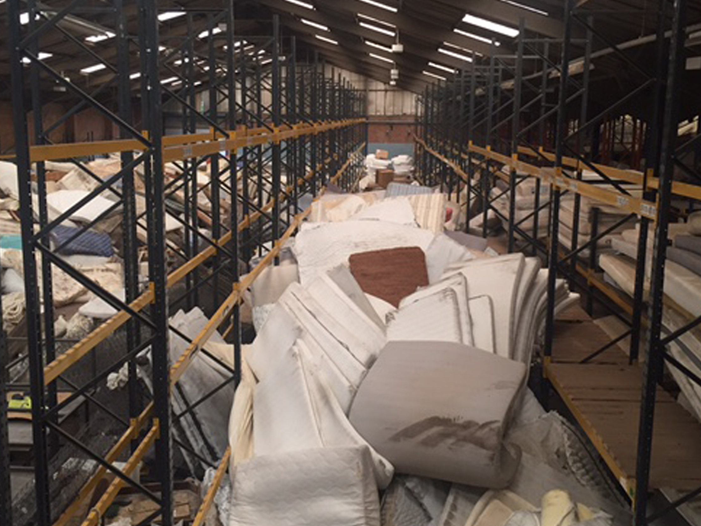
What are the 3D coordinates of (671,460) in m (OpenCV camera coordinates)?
(2.11, 1.30, 5.27)

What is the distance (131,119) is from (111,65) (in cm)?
63

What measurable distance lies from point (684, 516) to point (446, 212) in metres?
11.0

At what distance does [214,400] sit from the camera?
27.8 ft

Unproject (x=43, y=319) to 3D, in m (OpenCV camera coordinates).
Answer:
(-3.16, 0.58, 8.19)

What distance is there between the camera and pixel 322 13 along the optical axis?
20874 millimetres

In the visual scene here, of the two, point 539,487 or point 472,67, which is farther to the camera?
point 472,67

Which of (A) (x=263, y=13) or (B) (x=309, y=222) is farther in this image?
(A) (x=263, y=13)

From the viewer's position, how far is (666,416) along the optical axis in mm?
6063

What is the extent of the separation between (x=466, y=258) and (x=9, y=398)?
5709 millimetres

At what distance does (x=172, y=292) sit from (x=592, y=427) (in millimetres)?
7498

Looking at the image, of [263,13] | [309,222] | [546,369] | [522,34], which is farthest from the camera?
[263,13]

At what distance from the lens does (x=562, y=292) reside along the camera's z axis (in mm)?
8681

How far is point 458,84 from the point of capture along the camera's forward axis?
2001 centimetres

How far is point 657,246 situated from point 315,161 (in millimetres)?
16836

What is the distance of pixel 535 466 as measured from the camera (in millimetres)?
6484

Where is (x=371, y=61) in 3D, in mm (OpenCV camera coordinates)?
(837, -8139, 31827)

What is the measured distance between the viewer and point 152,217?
20.7ft

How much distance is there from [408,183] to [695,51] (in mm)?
21553

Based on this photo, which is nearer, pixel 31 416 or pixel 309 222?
pixel 31 416

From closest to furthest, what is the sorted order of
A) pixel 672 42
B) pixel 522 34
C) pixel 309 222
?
pixel 672 42
pixel 522 34
pixel 309 222

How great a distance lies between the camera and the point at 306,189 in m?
21.2

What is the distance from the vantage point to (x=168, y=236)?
53.6 ft
